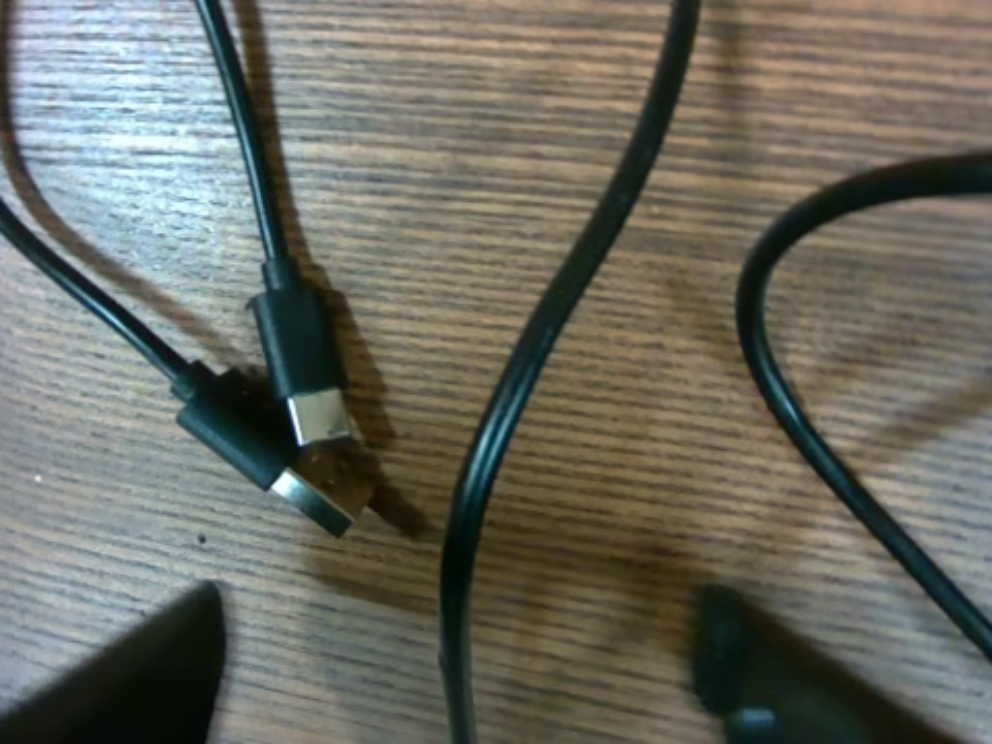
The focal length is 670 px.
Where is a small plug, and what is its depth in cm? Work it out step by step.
Pixel: (304, 368)
Edge pixels: (278, 259), (324, 442)
Apparent size = sqrt((324 - 278)^2 + (442 - 259)^2) = 189 px
Actual size: about 2.8 cm
Depth = focal length * actual size / apparent size = 670 * 2.8 / 189 = 9.9 cm
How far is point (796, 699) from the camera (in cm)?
6.6
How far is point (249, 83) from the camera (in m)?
0.10
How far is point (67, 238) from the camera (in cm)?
10.9
